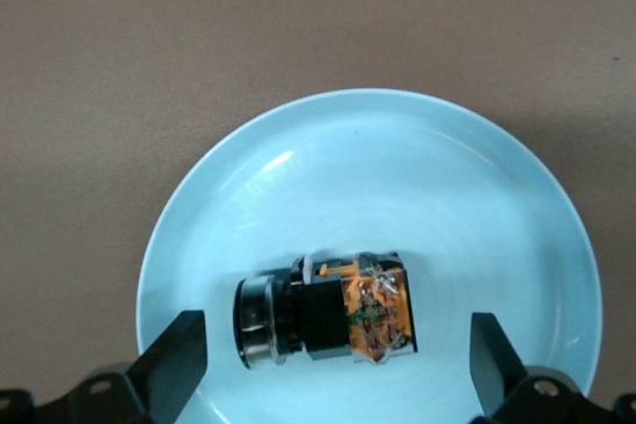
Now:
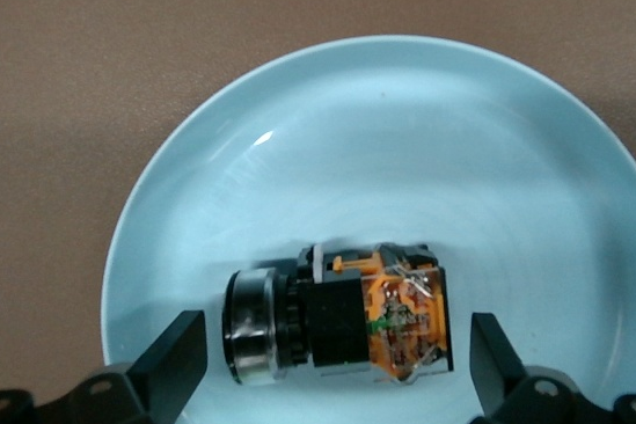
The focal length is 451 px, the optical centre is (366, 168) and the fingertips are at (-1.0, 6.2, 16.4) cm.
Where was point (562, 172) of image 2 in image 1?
[503, 190]
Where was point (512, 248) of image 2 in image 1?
[466, 252]
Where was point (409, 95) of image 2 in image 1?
[377, 133]
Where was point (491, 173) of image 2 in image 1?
[446, 192]
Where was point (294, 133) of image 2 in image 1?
[287, 166]
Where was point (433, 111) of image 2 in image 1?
[397, 144]
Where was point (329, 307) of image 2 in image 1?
[316, 304]
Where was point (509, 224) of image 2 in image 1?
[462, 233]
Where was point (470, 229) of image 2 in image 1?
[432, 239]
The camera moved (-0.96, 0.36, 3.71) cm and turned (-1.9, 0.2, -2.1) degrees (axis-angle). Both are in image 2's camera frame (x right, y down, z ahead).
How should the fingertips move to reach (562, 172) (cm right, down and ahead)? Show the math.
In image 1: (503, 190)
Lens distortion: small
Without the rotation = (503, 190) rotated by (1.9, -0.2, 2.1) degrees = (500, 180)
Parallax in x = 500 - 562 = -62 px
Pixels from centre = 500 - 366 = 134 px
Depth = (focal length · move right - pixels from centre · move ahead) / parallax = (451 · (-0.96) - 134 · 3.71) / (-62) = (-432.96 - 497.14) / (-62) = -930.1 / (-62) = 15.0 cm
Right of the camera = (x - centre x) · depth / focal length = (562 - 366) · 15.0 / 451 = 6.5 cm
Down from the camera = (y - centre y) · depth / focal length = (172 - 168) · 15.0 / 451 = 0.1 cm
From the fingertips = (right, down, depth) - fingertips = (6.5, 0.1, 15.0) - (-1.0, 6.2, 16.4) = (7.5, -6.1, -1.4) cm
Between the fingers? no
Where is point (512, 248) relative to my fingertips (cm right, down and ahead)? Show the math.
In image 1: (466, 252)
Lens distortion: small
Without the rotation = (466, 252) rotated by (1.9, -0.2, 2.1) degrees = (461, 240)
Parallax in x = 461 - 512 = -51 px
Pixels from centre = 461 - 366 = 95 px
Depth = (focal length · move right - pixels from centre · move ahead) / parallax = (451 · (-0.96) - 95 · 3.71) / (-51) = (-432.96 - 352.45) / (-51) = -785.41 / (-51) = 15.4 cm
Right of the camera = (x - centre x) · depth / focal length = (512 - 366) · 15.4 / 451 = 5.0 cm
Down from the camera = (y - centre y) · depth / focal length = (248 - 168) · 15.4 / 451 = 2.7 cm
From the fingertips = (right, down, depth) - fingertips = (5.0, 2.7, 15.4) - (-1.0, 6.2, 16.4) = (6.0, -3.5, -1.0) cm
Between the fingers? no
